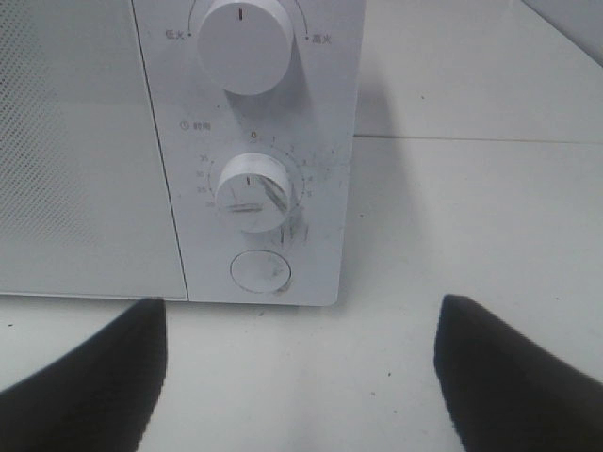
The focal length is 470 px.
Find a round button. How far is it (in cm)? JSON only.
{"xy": [261, 271], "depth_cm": 27.7}
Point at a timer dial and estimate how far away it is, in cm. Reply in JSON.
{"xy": [253, 191], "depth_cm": 22.2}
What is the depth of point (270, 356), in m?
0.284
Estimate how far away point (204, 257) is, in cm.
27.2
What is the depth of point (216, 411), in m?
0.257
